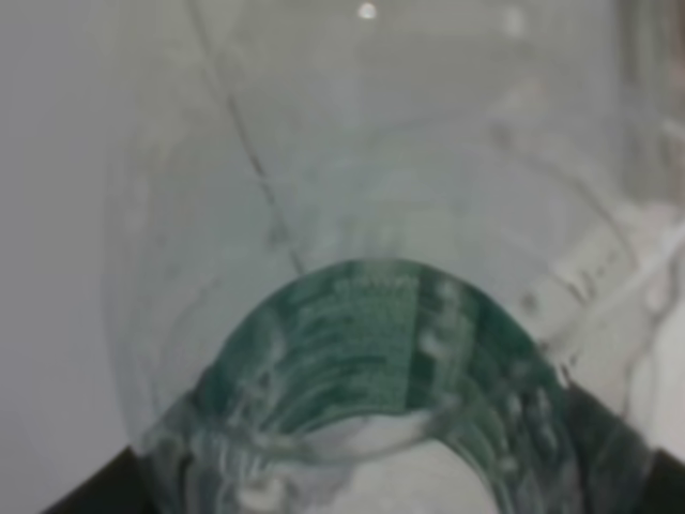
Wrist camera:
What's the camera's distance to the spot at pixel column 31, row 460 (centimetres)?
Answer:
Depth: 40.5 cm.
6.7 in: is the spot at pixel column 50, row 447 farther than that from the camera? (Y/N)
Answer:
Y
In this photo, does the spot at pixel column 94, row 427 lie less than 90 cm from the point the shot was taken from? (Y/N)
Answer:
Y
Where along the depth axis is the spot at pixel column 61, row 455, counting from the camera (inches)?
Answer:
The camera is 16.3 in from the spot at pixel column 61, row 455.
